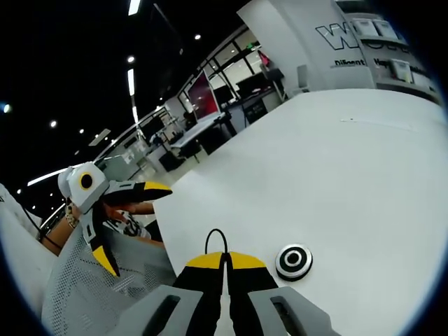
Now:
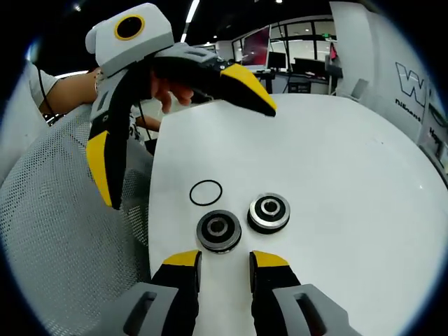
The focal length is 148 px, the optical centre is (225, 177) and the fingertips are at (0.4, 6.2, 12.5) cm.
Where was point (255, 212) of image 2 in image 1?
[283, 268]
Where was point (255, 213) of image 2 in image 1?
[283, 269]
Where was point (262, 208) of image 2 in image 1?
[287, 262]
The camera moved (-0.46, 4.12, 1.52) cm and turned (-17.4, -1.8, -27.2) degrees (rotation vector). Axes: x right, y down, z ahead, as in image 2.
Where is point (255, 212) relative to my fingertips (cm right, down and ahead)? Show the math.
In image 1: (283, 268)
Lens distortion: too large to triangulate
Depth by eye ≈ 14.1 cm
Right of the camera ≈ 3.0 cm
Down from the camera ≈ 3.4 cm
From the fingertips = (right, down, depth) − fingertips = (3.0, 3.4, 14.1) − (0.4, 6.2, 12.5) = (2.6, -2.8, 1.6) cm
Between the fingers? no
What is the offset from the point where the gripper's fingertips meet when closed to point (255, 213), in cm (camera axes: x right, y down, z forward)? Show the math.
In image 1: (283, 269)
Lens distortion: too large to triangulate
Depth by eye ≈ 13.9 cm
Right of the camera = (x − centre x) × depth ÷ focal length = (255 − 225) × 13.9 ÷ 148 = 2.8 cm
Down from the camera = (y − centre y) × depth ÷ focal length = (213 − 177) × 13.9 ÷ 148 = 3.4 cm
From the fingertips = (right, down, depth) − fingertips = (2.8, 3.4, 13.9) − (0.4, 6.2, 12.5) = (2.4, -2.8, 1.4) cm
Between the fingers? no
